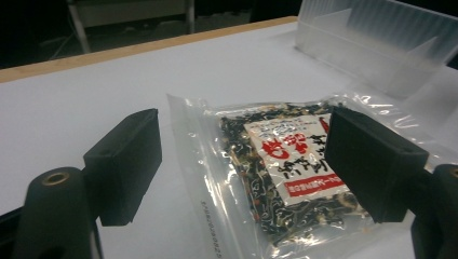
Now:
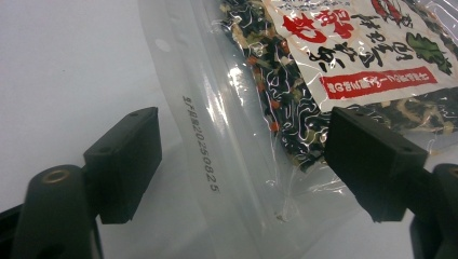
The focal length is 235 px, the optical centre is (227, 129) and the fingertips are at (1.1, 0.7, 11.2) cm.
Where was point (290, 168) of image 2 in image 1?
[266, 244]
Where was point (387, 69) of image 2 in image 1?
[330, 173]
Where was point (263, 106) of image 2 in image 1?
[249, 203]
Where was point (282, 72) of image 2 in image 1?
[260, 181]
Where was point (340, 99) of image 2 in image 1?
[298, 196]
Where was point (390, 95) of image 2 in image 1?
[332, 191]
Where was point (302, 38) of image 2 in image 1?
[274, 156]
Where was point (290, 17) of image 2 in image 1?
[266, 142]
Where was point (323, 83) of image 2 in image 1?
[286, 186]
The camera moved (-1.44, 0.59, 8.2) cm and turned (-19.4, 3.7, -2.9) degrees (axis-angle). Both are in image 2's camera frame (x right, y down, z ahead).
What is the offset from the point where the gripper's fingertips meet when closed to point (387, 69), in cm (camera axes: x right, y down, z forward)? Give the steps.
In image 1: (330, 173)
Lens distortion: small
With the camera's turn undone = (330, 173) rotated by (19.4, -3.7, 2.9) degrees = (311, 97)
Disparity in x = 311 − 387 = -76 px
Pixels from centre = 311 − 227 = 84 px
Depth = (focal length × move right − pixels from centre × move ahead) ÷ disparity = (235 × (-1.44) − 84 × 8.2) ÷ (-76) = (-338.4 − 688.8) ÷ (-76) = -1027.2 ÷ (-76) = 13.5 cm
Right of the camera = (x − centre x) × depth ÷ focal length = (387 − 227) × 13.5 ÷ 235 = 9.2 cm
Down from the camera = (y − centre y) × depth ÷ focal length = (69 − 129) × 13.5 ÷ 235 = -3.4 cm
Offset = (right, down, depth) − fingertips = (9.2, -3.4, 13.5) − (1.1, 0.7, 11.2) = (8.1, -4.1, 2.3) cm
If I closed now, would that point be between the fingertips? no
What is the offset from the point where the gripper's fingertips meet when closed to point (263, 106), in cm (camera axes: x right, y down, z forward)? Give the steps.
In image 1: (249, 203)
Lens distortion: small
With the camera's turn undone = (249, 203) rotated by (19.4, -3.7, 2.9) degrees = (231, 122)
Disparity in x = 231 − 263 = -32 px
Pixels from centre = 231 − 227 = 4 px
Depth = (focal length × move right − pixels from centre × move ahead) ÷ disparity = (235 × (-1.44) − 4 × 8.2) ÷ (-32) = (-338.4 − 32.8) ÷ (-32) = -371.2 ÷ (-32) = 11.6 cm
Right of the camera = (x − centre x) × depth ÷ focal length = (263 − 227) × 11.6 ÷ 235 = 1.8 cm
Down from the camera = (y − centre y) × depth ÷ focal length = (106 − 129) × 11.6 ÷ 235 = -1.1 cm
Offset = (right, down, depth) − fingertips = (1.8, -1.1, 11.6) − (1.1, 0.7, 11.2) = (0.7, -1.8, 0.4) cm
If I closed now, would that point be between the fingertips? maybe
